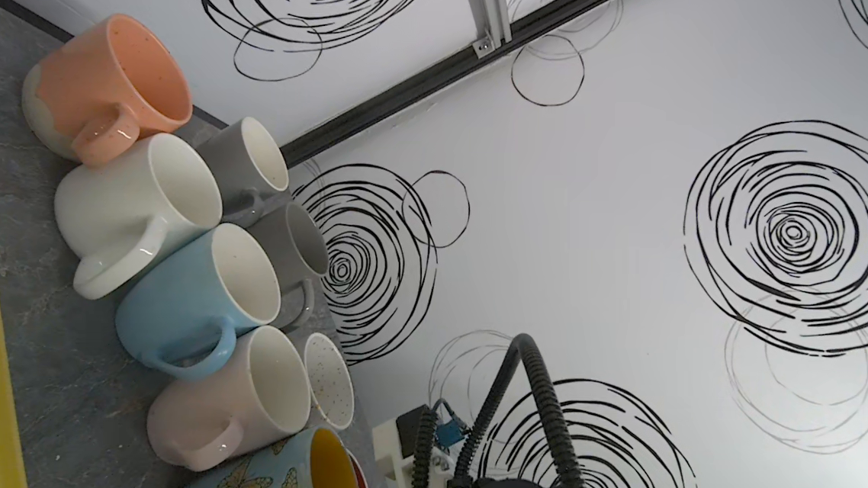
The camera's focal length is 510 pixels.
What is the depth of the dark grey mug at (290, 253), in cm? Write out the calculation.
True size ≈ 10.5 cm
Endpoints: (278, 208), (309, 318)
Size in the image = √((309 - 278)² + (318 - 208)²) = 114 px
Distance from the camera = focal length × true size / size in the image = 510 × 10.5 / 114 = 47.0 cm
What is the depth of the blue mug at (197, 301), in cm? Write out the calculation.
True size ≈ 8.1 cm
Endpoints: (160, 262), (236, 343)
Size in the image = √((236 - 160)² + (343 - 262)²) = 111 px
Distance from the camera = focal length × true size / size in the image = 510 × 8.1 / 111 = 37.2 cm
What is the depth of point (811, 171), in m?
0.739
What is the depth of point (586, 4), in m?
0.819
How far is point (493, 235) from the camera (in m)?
0.824
